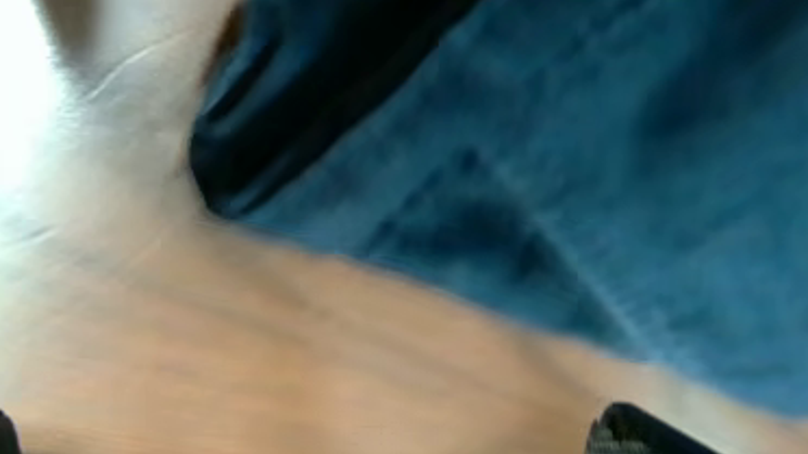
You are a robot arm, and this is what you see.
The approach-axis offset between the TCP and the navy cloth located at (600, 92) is 4 centimetres.
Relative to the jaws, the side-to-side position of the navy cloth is 5 centimetres right.
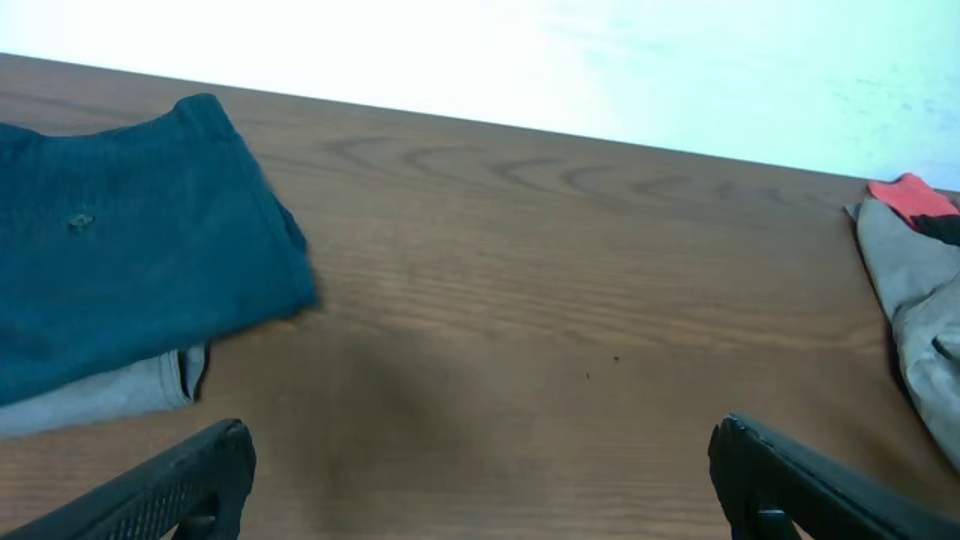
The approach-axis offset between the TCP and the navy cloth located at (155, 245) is 26 centimetres.
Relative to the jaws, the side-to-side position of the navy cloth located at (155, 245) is 24 centimetres left.
